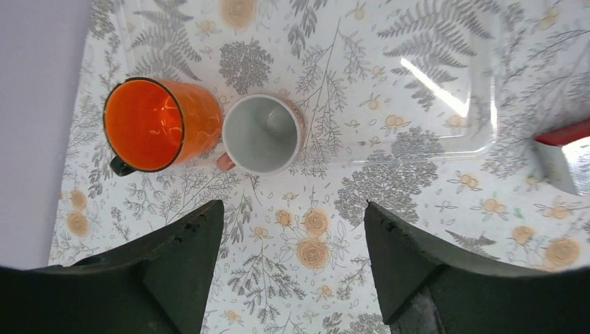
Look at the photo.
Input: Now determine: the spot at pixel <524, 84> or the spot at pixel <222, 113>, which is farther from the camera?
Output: The spot at pixel <222, 113>
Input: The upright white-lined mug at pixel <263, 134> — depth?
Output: Approx. 32.7 centimeters
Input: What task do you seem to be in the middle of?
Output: Possibly moving mugs on a table
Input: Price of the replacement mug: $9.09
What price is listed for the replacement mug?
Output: The replacement mug is listed at $9.09.
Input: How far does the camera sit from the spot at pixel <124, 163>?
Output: Approx. 31.4 centimeters
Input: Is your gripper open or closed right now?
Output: Open
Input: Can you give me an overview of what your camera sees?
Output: You are looking down at a table covered with a pale cloth printed with leaves, ferns and orange flowers. An orange mug and a pale mug sit close together toward the upper left, next to a clear plastic tray or sheet, and a red and silver object shows at the right edge. Two dark gripper fingers reach in from the bottom corners.
